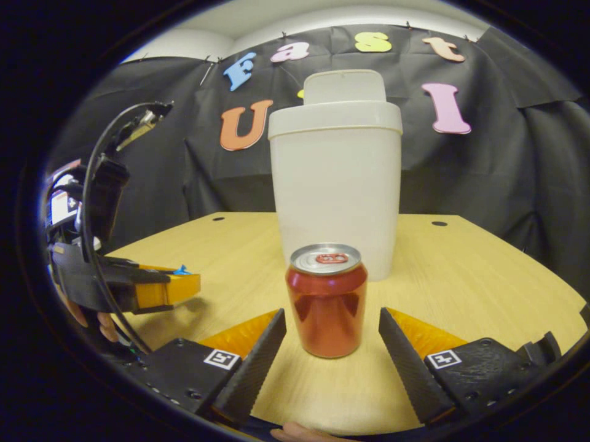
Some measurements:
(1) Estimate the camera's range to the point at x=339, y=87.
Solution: 35.6cm
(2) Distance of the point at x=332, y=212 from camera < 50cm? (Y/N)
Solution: Y
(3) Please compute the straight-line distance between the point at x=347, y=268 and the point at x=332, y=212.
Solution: 15.3cm
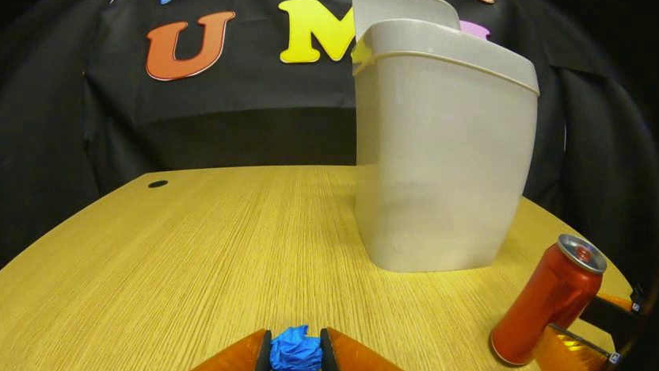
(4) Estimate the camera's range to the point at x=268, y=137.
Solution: 67.9cm
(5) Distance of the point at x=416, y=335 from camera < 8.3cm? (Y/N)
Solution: N
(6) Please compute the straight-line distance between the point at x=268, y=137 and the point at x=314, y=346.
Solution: 64.7cm
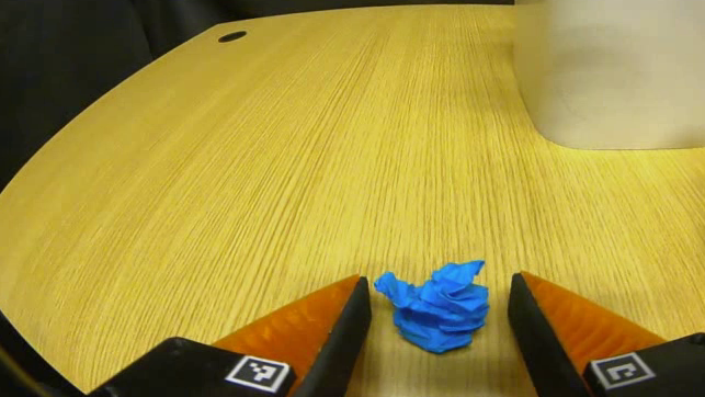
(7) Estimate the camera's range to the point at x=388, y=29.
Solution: 43.9cm
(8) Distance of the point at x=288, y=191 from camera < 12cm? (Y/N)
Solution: N
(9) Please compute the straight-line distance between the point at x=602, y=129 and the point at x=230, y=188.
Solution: 25.4cm
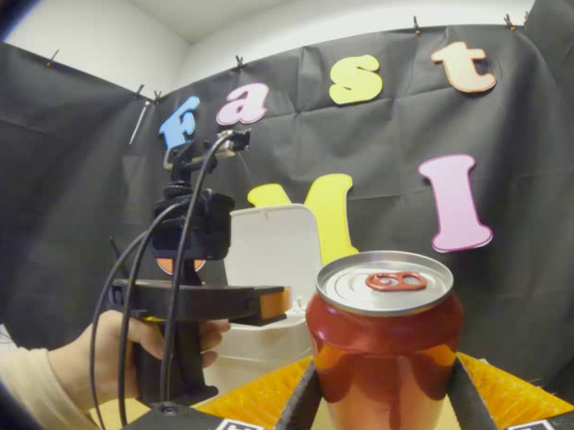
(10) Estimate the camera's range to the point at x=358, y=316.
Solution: 9.2cm
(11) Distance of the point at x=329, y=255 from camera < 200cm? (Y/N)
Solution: Y
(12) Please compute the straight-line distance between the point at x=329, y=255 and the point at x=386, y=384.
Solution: 76.3cm
